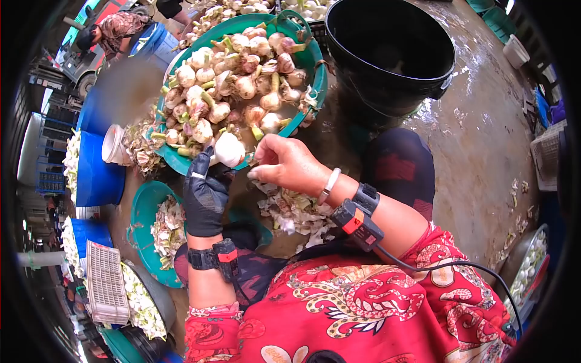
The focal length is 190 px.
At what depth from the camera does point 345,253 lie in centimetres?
30.2

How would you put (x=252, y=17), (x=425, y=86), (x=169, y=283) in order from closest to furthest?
(x=425, y=86), (x=252, y=17), (x=169, y=283)

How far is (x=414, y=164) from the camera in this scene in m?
0.242

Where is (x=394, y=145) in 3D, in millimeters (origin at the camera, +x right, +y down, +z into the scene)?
(170, -48, 264)

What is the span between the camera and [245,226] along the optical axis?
1.925 ft

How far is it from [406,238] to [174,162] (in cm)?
54.9

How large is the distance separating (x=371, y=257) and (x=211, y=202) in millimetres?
275

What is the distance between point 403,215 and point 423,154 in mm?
112

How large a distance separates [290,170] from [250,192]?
569 millimetres

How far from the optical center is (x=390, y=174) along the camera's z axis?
26.3 cm

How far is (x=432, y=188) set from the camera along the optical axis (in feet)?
0.815

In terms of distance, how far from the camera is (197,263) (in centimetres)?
25.3

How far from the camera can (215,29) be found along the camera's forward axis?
1.463 feet

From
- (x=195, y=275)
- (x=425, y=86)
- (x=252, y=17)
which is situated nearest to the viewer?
(x=195, y=275)

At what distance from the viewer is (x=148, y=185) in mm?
774

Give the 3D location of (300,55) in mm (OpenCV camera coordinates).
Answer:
(31, -318, 418)

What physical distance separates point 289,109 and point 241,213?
1.673ft

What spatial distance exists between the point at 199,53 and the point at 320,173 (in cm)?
49.8

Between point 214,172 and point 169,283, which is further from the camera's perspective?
point 169,283

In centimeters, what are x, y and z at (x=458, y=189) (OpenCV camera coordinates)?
(73.4, 6.4, 55.5)

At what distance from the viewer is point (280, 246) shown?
74.6 cm

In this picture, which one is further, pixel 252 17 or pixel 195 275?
pixel 252 17
